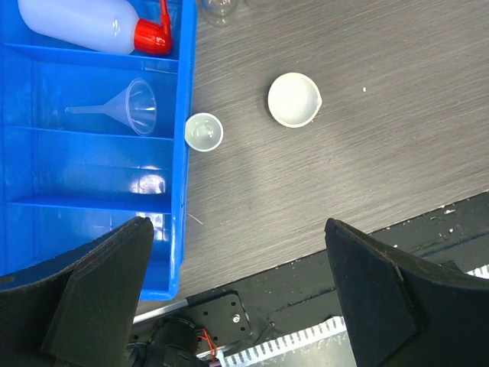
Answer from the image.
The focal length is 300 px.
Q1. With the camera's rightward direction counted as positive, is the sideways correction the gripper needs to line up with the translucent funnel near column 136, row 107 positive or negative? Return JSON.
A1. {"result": "negative"}

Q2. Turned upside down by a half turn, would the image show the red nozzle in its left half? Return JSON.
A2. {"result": "no"}

